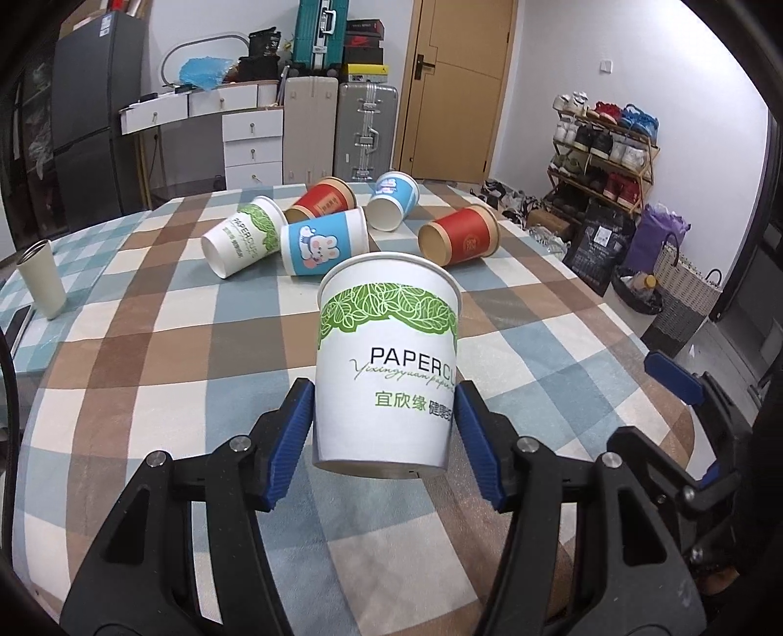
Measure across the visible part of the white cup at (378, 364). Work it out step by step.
Actual span ≈ 5.4 cm
Opposite edges: (316, 362), (456, 367)
Apparent span = √((456 − 316)² + (367 − 362)²) = 140 px
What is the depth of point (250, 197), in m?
0.49
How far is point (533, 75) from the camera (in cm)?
173.3
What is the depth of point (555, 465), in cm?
6.2
